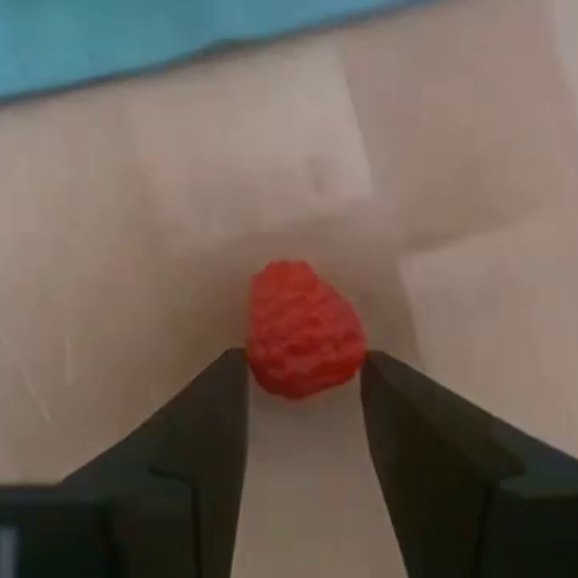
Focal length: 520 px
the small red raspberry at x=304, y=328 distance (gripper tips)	0.4 in
